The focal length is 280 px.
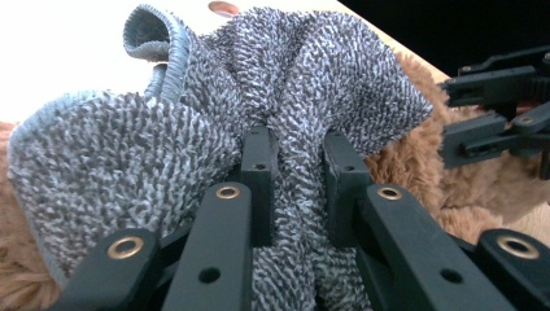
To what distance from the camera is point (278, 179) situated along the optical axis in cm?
9.3

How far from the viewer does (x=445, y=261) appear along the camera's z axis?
0.177 feet

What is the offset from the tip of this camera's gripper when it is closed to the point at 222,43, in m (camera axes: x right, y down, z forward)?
(-0.031, -0.047, 0.002)

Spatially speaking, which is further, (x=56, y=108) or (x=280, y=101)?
(x=280, y=101)

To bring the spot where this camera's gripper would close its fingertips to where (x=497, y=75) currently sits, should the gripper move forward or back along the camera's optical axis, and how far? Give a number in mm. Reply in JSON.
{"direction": "forward", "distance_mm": 64}

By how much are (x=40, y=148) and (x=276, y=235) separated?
2.77 inches

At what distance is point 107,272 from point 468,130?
175 mm

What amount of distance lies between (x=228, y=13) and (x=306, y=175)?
1.164 ft

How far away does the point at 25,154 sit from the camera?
0.249 feet

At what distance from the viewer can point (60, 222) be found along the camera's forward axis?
0.257ft

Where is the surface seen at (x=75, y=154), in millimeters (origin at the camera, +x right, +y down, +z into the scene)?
(-56, 0, 78)

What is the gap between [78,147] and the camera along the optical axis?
0.256ft

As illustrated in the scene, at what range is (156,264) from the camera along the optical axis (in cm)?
6.1

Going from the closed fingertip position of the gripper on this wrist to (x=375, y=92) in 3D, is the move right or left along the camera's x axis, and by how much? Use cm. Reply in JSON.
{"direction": "right", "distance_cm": 2.7}

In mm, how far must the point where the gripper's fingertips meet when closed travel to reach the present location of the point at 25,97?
225

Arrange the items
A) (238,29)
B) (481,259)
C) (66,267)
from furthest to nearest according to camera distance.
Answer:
(238,29) → (66,267) → (481,259)

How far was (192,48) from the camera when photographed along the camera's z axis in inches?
3.88

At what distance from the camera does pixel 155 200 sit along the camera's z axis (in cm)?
8.5

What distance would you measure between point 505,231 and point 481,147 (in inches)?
4.50

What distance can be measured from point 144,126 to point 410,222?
0.076 metres

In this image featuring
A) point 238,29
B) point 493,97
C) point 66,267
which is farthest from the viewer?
point 493,97

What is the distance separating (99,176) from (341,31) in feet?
0.305

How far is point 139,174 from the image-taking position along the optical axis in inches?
3.30

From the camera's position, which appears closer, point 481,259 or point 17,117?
point 481,259

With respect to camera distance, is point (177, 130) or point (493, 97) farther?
point (493, 97)

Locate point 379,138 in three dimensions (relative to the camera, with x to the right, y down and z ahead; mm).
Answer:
(43, -7, 115)

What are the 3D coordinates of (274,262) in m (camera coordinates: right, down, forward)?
(0.000, 0.031, 0.083)
